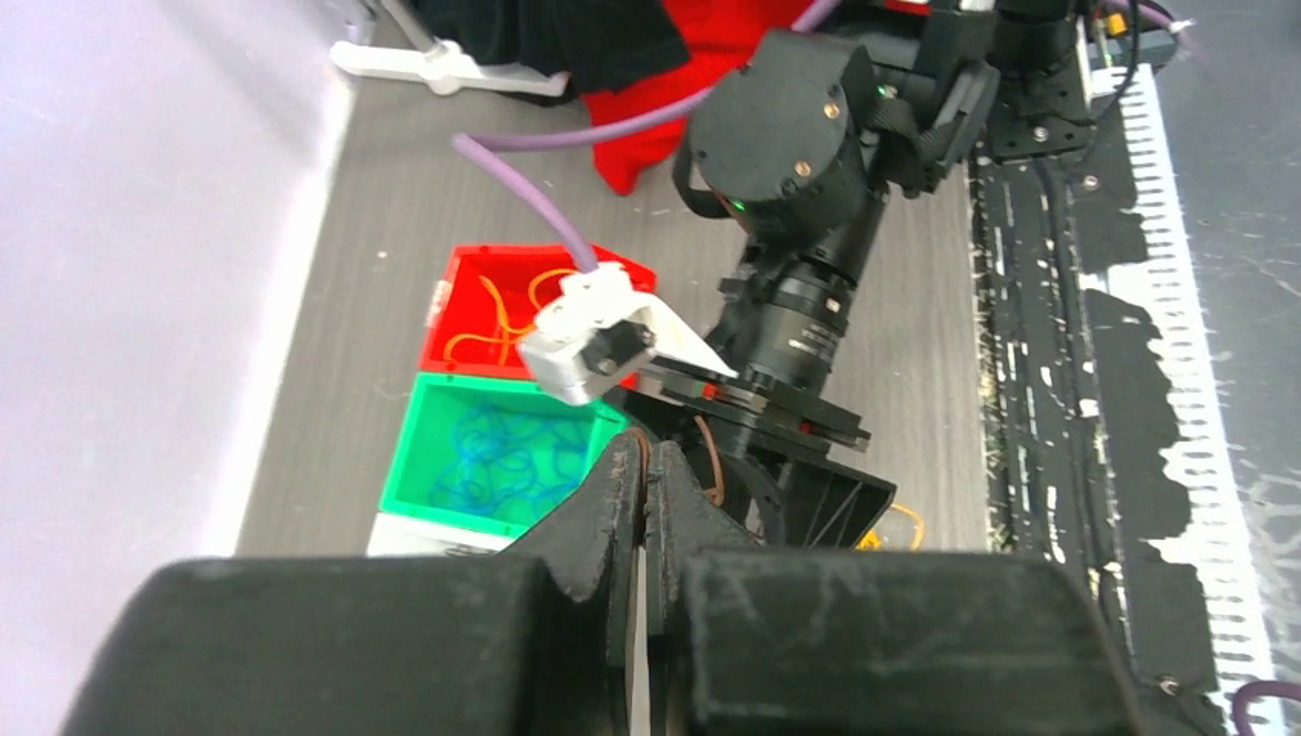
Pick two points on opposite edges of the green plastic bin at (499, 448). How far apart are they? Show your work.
True span ≈ 11.9 cm
Edge pixels: (488, 533), (521, 381)
Span in the image = sqrt((521 - 488)^2 + (533 - 381)^2) = 156 px
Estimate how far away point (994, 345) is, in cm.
49.2
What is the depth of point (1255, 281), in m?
0.445
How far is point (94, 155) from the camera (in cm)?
59.0
